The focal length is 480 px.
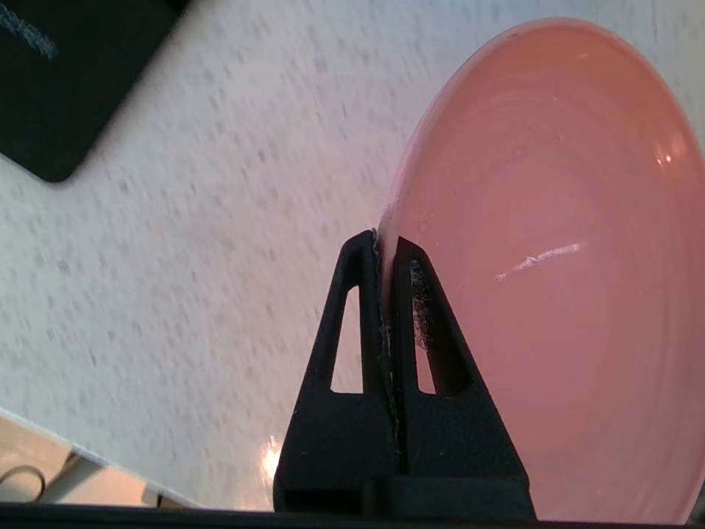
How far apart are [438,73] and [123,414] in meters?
0.213

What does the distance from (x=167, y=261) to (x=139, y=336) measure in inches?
1.47

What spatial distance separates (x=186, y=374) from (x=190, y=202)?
0.081 m

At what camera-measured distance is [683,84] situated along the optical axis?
241 millimetres

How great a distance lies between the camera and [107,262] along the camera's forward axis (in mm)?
202

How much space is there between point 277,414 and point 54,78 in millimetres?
175

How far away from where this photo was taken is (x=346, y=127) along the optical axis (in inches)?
8.36

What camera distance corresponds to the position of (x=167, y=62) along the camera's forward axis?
190 millimetres

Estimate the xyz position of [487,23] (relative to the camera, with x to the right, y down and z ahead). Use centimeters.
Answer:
(6.0, -10.6, 21.5)

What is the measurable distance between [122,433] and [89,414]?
17 mm

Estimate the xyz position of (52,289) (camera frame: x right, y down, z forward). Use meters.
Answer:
(-0.128, 0.010, 0.198)

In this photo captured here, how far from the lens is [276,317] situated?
225 millimetres

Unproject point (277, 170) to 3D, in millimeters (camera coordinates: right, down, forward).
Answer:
(-33, -41, 210)

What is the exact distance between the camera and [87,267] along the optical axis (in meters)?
0.200

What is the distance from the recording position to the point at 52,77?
0.179 metres

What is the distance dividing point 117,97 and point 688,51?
261mm

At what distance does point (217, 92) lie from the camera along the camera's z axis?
0.197 meters

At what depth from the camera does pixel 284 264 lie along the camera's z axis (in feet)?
0.723
